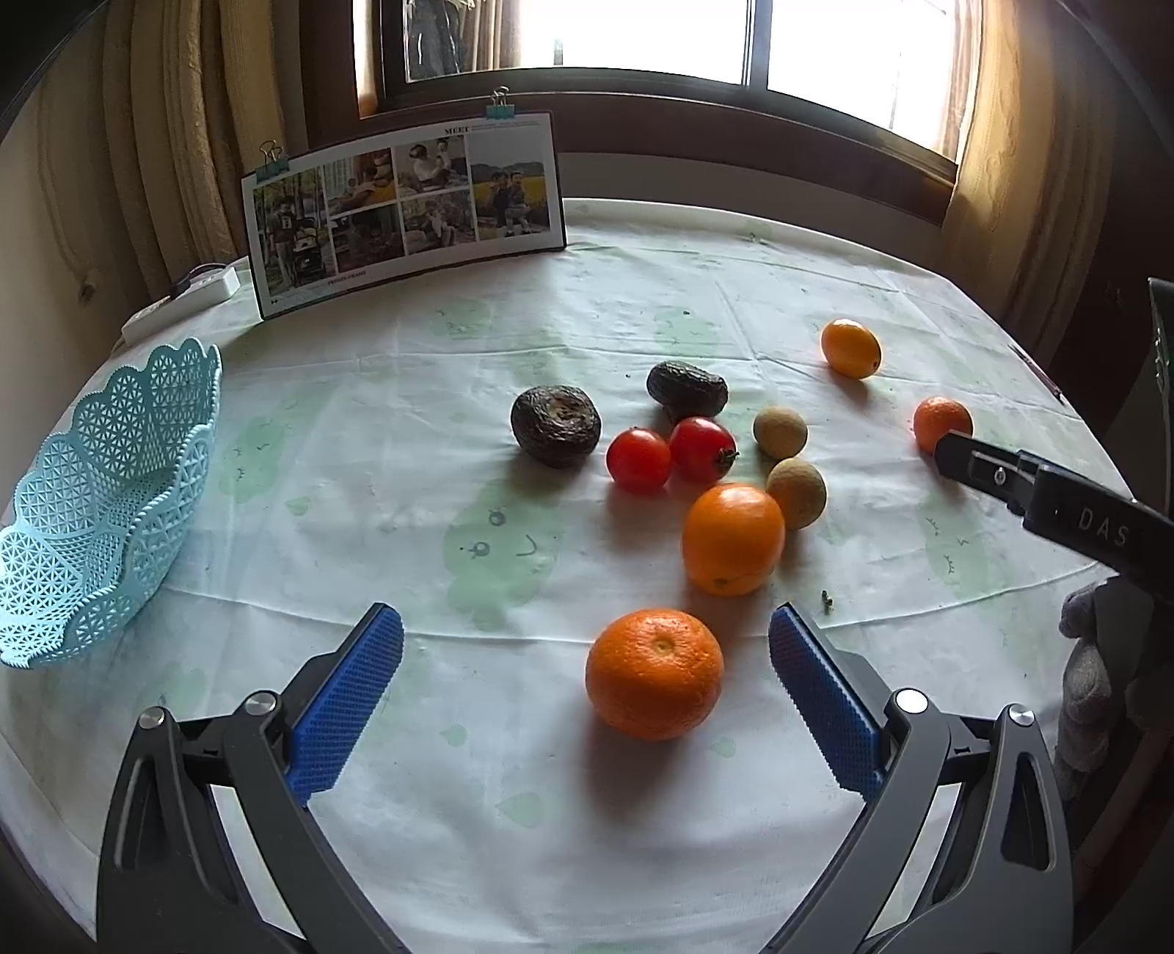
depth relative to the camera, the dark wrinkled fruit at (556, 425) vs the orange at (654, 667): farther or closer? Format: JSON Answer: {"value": "farther"}
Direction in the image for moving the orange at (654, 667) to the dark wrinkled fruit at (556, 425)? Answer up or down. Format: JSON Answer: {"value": "up"}
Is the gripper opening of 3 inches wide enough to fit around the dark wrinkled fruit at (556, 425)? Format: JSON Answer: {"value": true}
